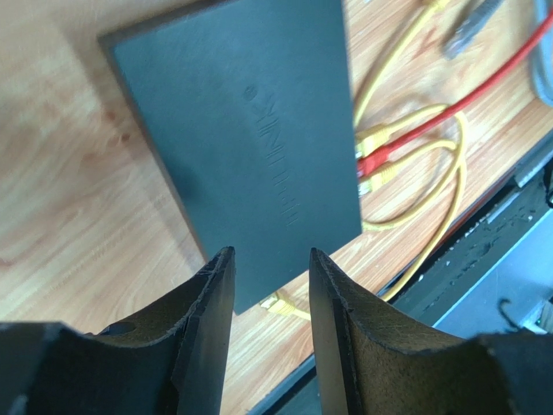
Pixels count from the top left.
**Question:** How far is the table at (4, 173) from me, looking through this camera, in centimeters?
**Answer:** That's 14.4 centimeters.

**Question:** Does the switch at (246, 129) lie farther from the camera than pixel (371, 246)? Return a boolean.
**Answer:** false

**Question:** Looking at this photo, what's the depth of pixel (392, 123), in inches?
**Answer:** It's about 9.5 inches away.

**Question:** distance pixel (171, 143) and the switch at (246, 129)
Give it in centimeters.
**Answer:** That's roughly 3.4 centimeters.

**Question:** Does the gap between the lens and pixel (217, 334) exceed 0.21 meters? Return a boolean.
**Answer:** false

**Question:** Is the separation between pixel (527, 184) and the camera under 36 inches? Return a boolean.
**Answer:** true

